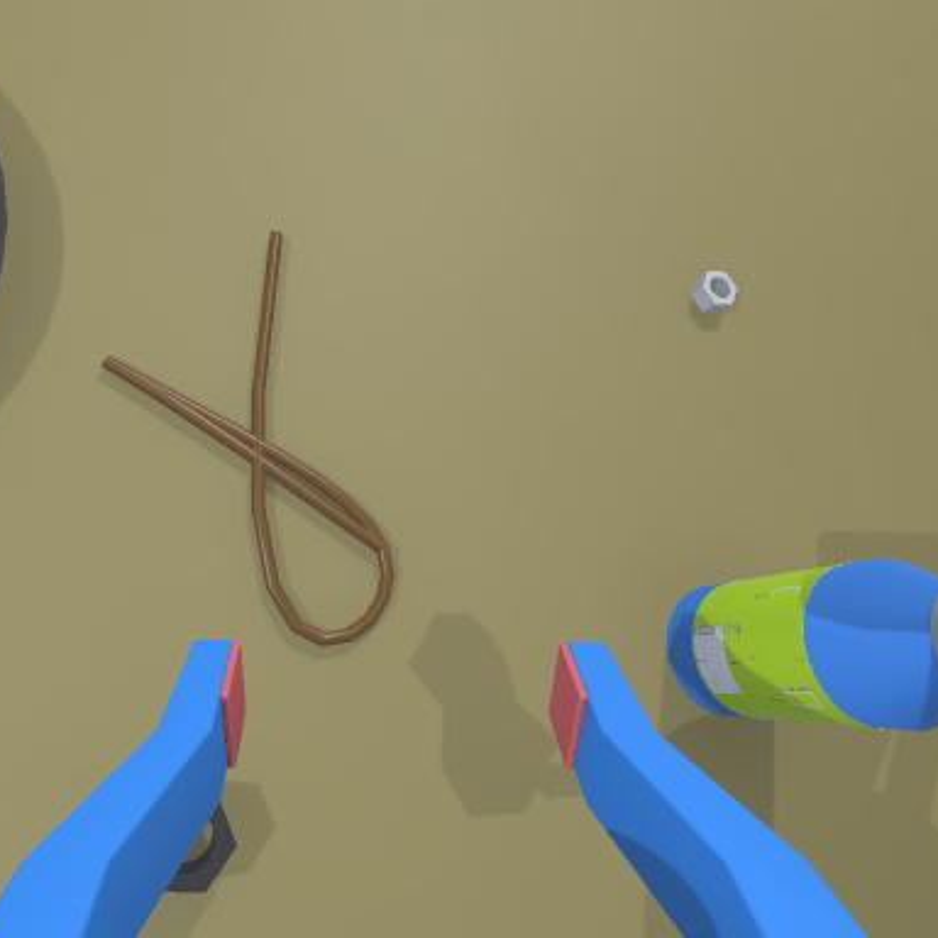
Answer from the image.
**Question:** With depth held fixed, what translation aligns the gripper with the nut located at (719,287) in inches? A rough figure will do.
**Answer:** 6 inches to the right and 2 inches up.

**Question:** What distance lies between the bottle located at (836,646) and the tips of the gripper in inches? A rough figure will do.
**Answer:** 5 inches.

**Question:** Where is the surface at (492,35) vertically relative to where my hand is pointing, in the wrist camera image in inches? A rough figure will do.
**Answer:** 6 inches up.

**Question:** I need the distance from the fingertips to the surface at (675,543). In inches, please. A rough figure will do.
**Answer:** 7 inches.

